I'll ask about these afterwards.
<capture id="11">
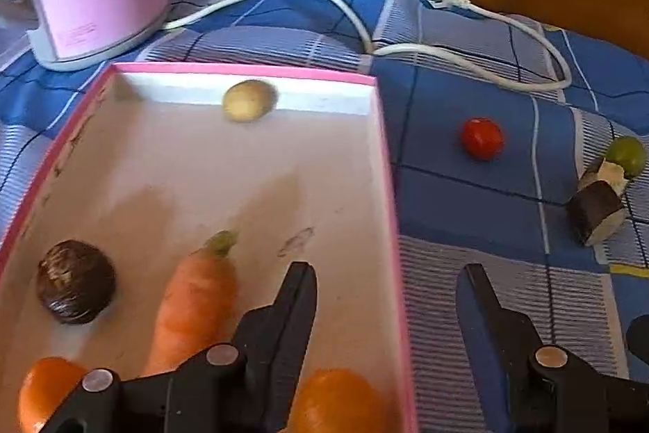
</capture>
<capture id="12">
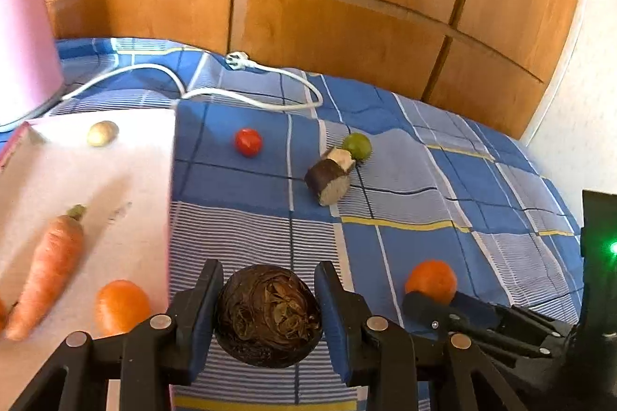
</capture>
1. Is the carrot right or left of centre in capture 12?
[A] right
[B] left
[B]
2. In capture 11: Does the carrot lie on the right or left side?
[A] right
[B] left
[B]
